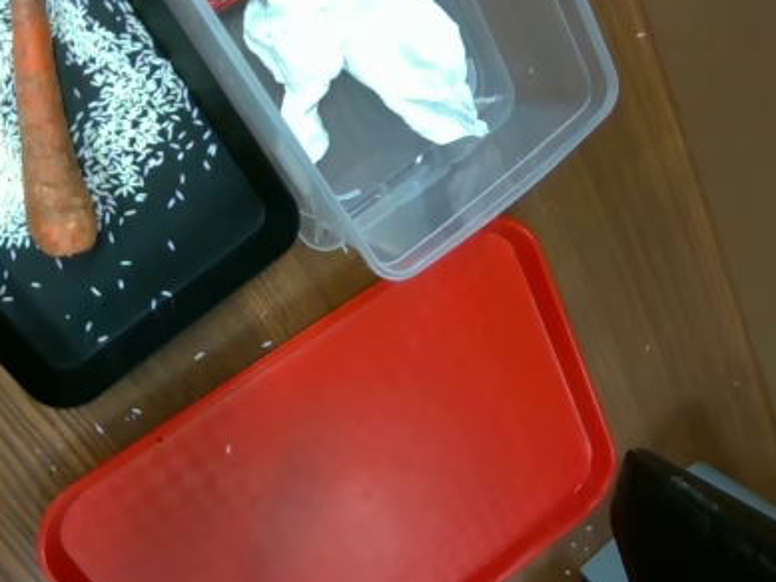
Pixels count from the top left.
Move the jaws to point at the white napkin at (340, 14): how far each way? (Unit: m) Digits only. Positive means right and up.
(0.020, 0.033)

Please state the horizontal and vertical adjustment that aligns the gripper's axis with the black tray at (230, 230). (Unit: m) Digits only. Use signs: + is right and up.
(-0.048, -0.096)

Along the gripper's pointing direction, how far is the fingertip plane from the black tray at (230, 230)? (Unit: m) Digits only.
0.308

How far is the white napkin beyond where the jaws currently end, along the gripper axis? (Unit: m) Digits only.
0.328

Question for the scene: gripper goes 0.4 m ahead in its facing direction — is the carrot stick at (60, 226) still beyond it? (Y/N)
N

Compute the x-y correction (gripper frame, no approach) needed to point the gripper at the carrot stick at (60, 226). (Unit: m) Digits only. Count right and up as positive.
(-0.130, -0.065)

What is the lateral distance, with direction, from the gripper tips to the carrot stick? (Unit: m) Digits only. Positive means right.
-0.130

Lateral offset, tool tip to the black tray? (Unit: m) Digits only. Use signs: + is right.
-0.048

